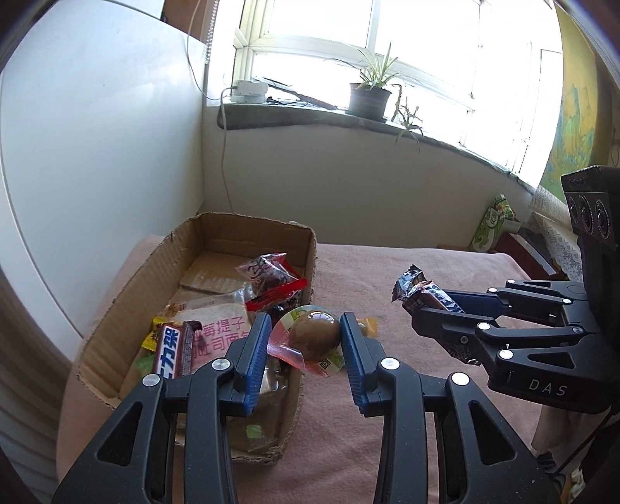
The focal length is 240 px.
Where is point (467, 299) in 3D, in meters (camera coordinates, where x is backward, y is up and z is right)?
(-0.137, -0.029, 0.113)

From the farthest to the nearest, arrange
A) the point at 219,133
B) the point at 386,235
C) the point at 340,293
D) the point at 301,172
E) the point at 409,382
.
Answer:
the point at 386,235 > the point at 301,172 > the point at 219,133 > the point at 340,293 > the point at 409,382

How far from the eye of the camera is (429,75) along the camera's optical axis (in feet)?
3.56

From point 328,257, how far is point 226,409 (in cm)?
30.4

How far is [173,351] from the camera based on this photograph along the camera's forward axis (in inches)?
5.72

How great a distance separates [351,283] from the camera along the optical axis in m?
0.32

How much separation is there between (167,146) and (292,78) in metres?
1.04

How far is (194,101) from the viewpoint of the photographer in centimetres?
47.8

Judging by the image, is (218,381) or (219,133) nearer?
(218,381)

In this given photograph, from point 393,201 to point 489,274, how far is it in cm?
48.0

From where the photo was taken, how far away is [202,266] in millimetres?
300

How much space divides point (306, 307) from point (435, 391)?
0.259 feet

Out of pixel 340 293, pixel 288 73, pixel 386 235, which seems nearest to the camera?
pixel 340 293

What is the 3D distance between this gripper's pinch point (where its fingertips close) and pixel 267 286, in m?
0.08

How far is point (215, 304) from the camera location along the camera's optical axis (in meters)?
0.20

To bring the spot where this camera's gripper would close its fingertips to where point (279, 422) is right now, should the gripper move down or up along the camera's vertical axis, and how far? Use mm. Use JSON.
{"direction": "down", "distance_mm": 98}

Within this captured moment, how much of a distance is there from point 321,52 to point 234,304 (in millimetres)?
1444

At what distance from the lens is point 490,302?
0.405 ft

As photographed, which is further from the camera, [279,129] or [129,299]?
[279,129]

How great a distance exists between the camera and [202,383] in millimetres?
66

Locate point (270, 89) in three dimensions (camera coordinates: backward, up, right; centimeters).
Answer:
(-92.0, 79.5, -16.4)

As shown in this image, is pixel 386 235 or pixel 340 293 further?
pixel 386 235

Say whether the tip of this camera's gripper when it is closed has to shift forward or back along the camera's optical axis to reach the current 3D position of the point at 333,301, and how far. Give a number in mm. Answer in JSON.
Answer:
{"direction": "forward", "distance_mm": 158}

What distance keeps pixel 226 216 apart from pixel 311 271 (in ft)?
0.46

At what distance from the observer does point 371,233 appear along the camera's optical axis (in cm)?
86.4

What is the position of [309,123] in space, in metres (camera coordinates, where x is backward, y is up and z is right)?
(-0.619, 0.392, 0.012)

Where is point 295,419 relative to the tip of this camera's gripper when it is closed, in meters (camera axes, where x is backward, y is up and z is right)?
(0.010, -0.063, -0.006)
